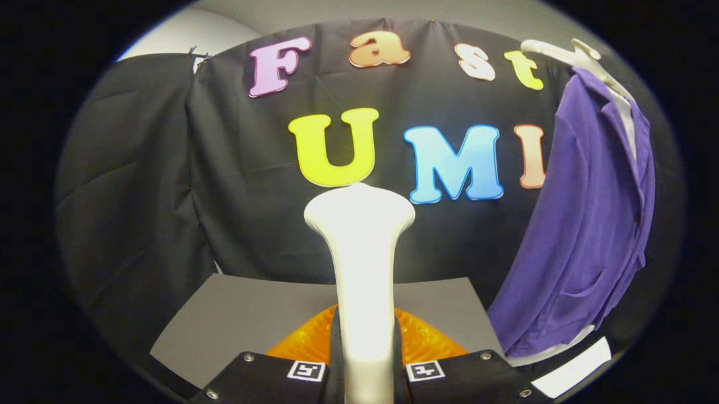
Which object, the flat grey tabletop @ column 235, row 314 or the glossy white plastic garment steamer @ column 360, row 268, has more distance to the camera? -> The flat grey tabletop
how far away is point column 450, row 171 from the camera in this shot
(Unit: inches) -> 27.8 inches
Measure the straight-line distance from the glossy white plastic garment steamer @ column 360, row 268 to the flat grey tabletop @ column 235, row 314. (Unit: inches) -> 12.4 inches
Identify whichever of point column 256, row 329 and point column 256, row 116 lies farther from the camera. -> Point column 256, row 116
